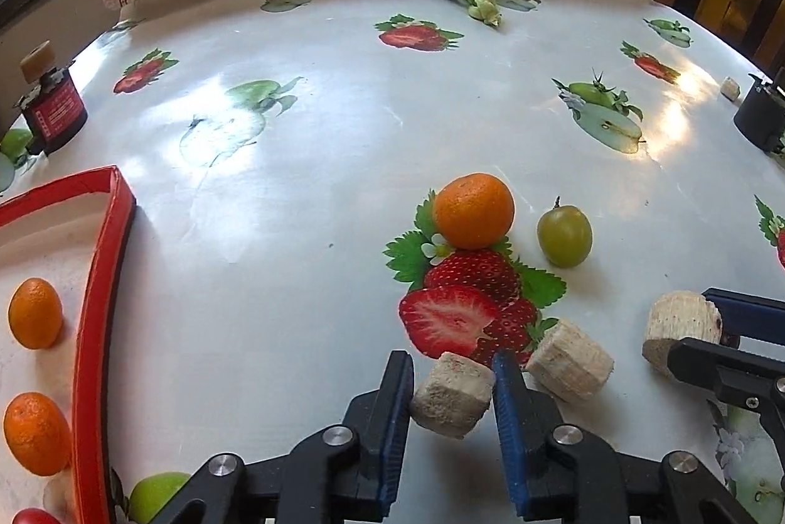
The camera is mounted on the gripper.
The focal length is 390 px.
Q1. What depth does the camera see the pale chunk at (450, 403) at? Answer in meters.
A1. The camera is 0.104m from the pale chunk at (450, 403).

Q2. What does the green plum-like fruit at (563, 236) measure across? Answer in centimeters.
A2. About 2.8cm.

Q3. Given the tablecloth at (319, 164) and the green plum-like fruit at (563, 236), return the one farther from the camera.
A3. My answer is the tablecloth.

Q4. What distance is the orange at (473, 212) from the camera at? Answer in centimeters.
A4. I'd estimate 15.7cm.

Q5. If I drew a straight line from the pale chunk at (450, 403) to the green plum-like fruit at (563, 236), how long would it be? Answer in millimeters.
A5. Roughly 93mm in a straight line.

